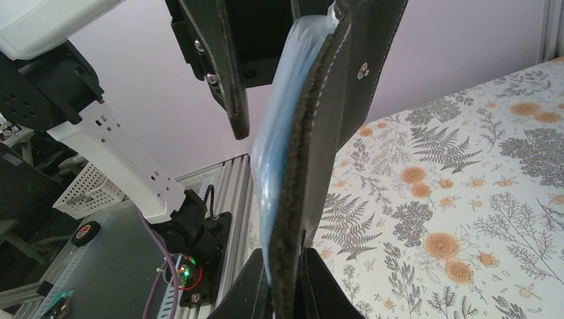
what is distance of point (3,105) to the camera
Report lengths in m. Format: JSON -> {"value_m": 0.311}
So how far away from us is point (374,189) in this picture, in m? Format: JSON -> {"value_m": 0.519}
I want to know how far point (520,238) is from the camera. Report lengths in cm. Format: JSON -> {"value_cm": 35.9}
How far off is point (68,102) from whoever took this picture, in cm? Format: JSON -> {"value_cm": 32.7}
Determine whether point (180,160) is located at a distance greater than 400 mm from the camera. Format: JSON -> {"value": true}
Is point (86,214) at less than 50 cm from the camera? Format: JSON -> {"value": false}
